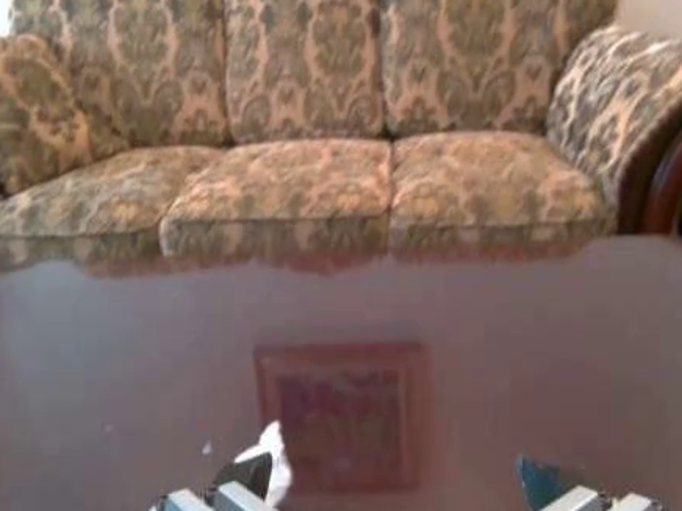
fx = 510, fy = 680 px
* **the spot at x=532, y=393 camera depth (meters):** 0.542
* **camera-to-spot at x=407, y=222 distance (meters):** 1.205
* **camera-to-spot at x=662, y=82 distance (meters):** 1.125
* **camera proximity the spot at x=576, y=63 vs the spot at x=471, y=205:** spot at x=471, y=205
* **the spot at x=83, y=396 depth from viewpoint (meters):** 0.610
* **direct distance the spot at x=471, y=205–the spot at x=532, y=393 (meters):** 0.701
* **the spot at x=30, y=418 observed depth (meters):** 0.583
